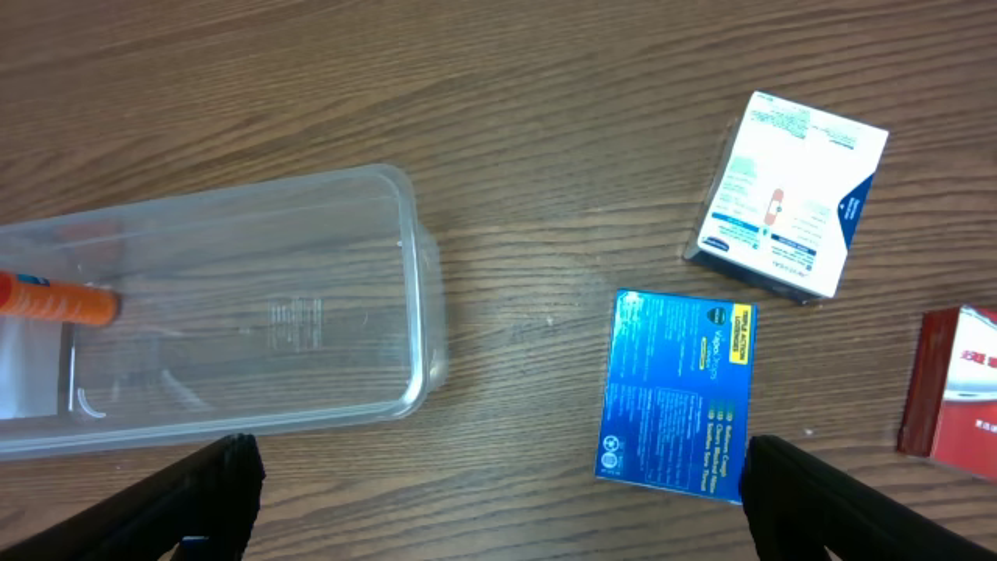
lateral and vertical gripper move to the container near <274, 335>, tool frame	left by 6.3 inches / down by 4.7 inches
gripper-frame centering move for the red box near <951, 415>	right by 9.6 inches / down by 4.2 inches
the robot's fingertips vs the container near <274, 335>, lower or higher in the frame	lower
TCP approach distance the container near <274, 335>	9.6 inches
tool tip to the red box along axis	5.7 inches
